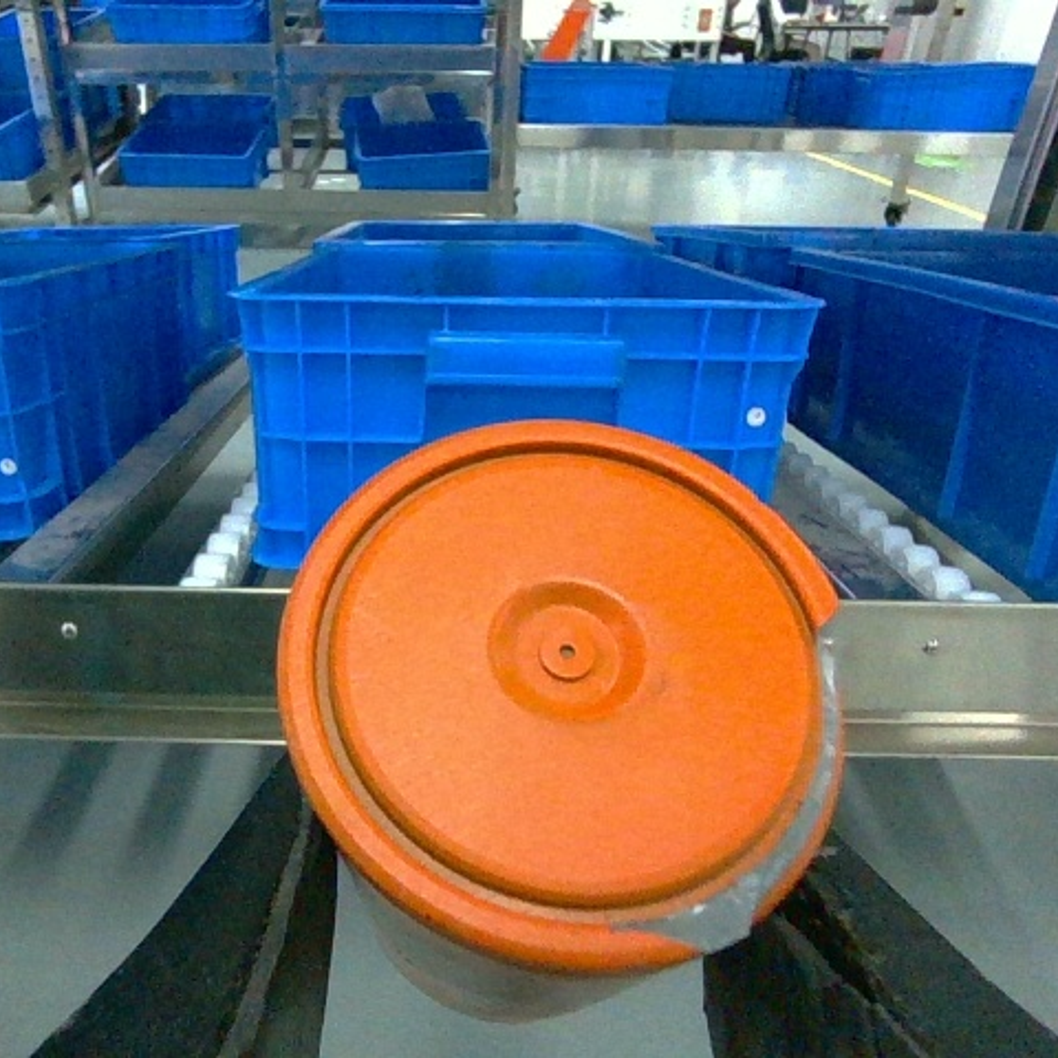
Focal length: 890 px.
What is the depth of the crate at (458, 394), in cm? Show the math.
True span ~ 30.3 cm
Edges: (254, 410), (799, 368)
Span in the image = sqrt((799 - 254)**2 + (410 - 368)**2) = 547 px
Distance from the camera = focal length * true span / span in the image = 890 * 30.3 / 547 = 49.3 cm
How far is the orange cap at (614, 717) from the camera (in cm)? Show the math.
True span ~ 4.1 cm
Edges: (307, 564), (798, 809)
Span in the image = sqrt((798 - 307)**2 + (809 - 564)**2) = 549 px
Distance from the camera = focal length * true span / span in the image = 890 * 4.1 / 549 = 6.6 cm
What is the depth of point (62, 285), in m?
0.58
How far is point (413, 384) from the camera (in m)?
0.48
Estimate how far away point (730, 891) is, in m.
0.06
